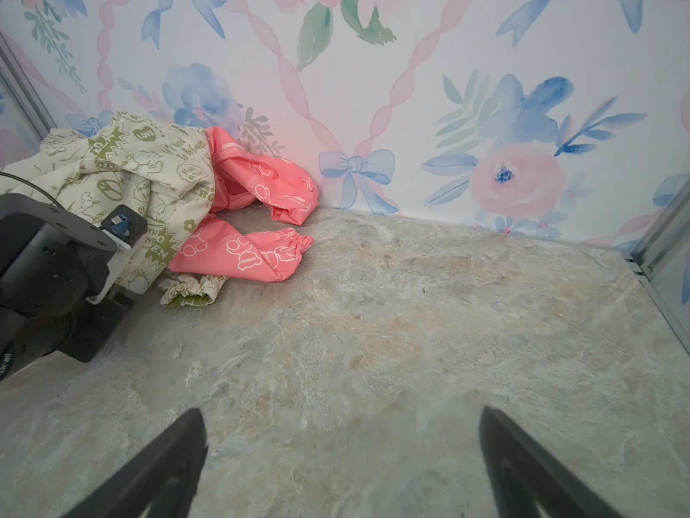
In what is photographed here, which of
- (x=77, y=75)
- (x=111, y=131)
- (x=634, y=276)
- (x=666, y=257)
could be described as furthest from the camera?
(x=77, y=75)

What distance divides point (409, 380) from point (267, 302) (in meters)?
0.20

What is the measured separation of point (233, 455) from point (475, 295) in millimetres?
339

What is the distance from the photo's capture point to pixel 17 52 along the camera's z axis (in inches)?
21.70

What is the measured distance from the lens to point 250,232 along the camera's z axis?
1.667 feet

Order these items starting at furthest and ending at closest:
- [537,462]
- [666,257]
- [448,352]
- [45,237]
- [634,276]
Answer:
1. [666,257]
2. [634,276]
3. [448,352]
4. [45,237]
5. [537,462]

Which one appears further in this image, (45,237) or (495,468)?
(45,237)

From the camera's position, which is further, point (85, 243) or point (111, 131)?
point (111, 131)

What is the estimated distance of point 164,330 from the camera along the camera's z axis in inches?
14.33

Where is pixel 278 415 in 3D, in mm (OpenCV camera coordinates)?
(-68, 148, 293)

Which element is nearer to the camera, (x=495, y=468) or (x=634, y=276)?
(x=495, y=468)

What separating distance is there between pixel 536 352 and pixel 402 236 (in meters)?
0.24

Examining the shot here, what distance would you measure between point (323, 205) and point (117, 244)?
363mm

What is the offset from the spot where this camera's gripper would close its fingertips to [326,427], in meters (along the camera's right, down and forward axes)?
(-0.017, 0.105, 0.190)

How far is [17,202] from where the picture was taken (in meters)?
0.20

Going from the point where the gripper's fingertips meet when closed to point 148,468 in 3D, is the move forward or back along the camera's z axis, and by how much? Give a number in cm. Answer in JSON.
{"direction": "back", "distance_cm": 2.6}

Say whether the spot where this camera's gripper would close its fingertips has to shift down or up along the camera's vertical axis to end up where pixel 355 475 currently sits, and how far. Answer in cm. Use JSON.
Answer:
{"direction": "down", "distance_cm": 13.0}

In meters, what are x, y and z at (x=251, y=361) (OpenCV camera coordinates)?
(-0.108, 0.111, 0.333)

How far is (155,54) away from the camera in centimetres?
49.7

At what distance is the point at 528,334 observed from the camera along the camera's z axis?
0.36 meters

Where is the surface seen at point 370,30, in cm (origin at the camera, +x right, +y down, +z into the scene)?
(3.6, -30.2, 40.8)

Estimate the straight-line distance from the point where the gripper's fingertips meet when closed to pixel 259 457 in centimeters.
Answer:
22.4

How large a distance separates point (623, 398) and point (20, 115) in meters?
1.10

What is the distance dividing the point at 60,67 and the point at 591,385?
97.0 centimetres

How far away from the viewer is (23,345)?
0.700 feet

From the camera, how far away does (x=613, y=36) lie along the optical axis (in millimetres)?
354

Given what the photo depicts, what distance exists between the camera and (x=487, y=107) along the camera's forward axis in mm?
430
